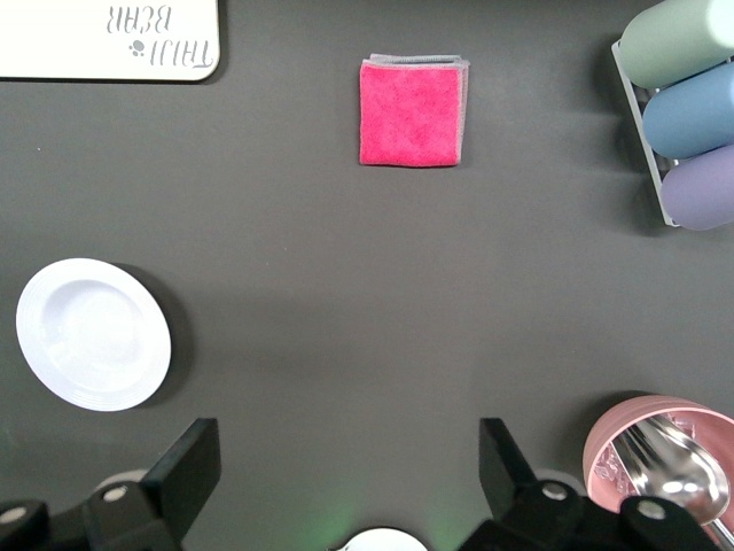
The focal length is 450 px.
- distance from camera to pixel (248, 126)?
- 54.9 centimetres
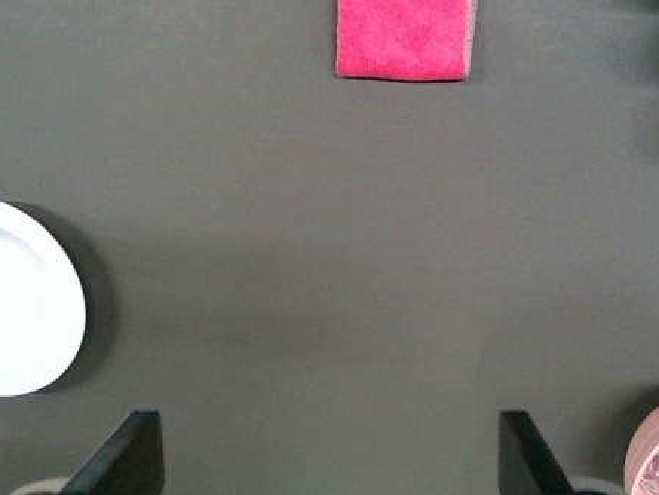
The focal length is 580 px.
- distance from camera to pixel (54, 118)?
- 58.2 centimetres
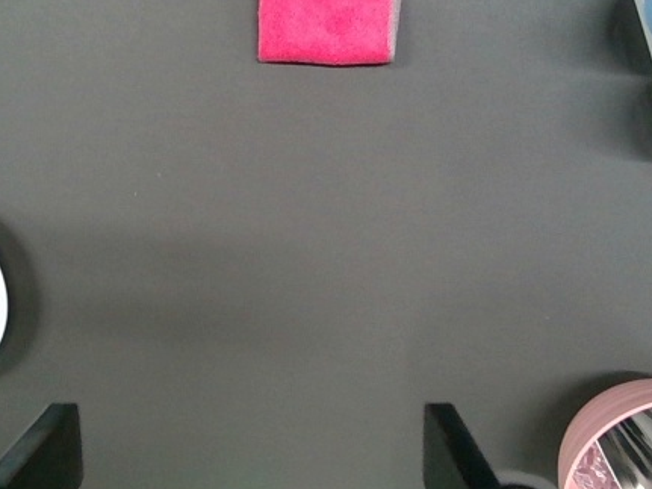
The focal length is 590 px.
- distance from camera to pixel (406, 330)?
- 58.6 centimetres
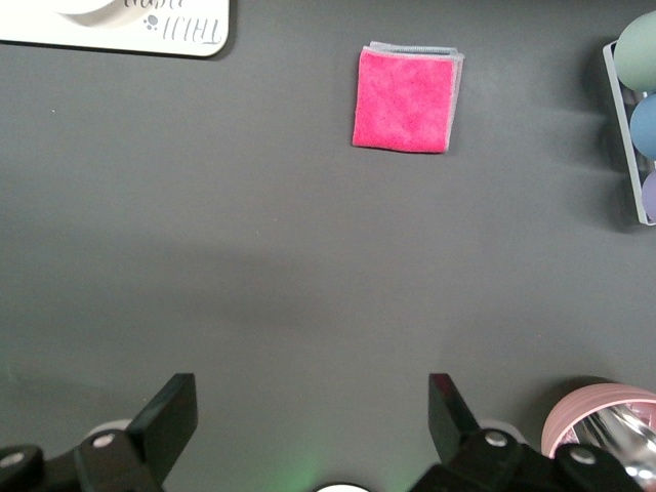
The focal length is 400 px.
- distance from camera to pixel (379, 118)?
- 49.2 centimetres
